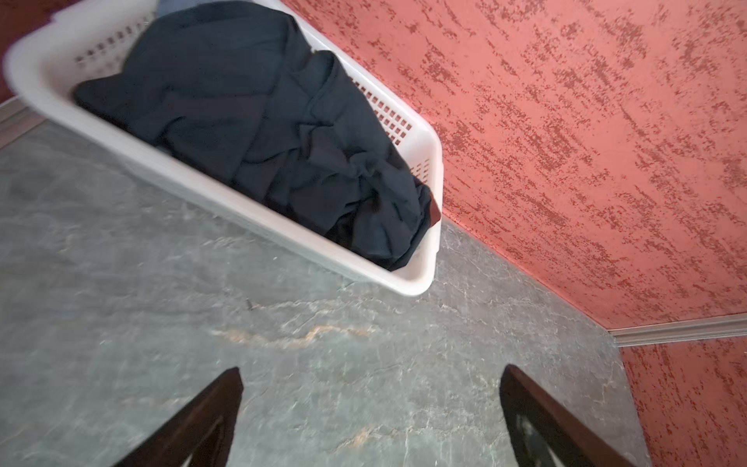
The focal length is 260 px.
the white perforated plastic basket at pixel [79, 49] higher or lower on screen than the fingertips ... higher
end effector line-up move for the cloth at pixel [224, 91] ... 0.128 metres to the left / 0.087 metres up
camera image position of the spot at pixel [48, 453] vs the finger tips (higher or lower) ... lower
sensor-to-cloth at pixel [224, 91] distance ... 0.236 metres
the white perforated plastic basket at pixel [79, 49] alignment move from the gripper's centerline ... 0.210 metres to the left / 0.113 metres up
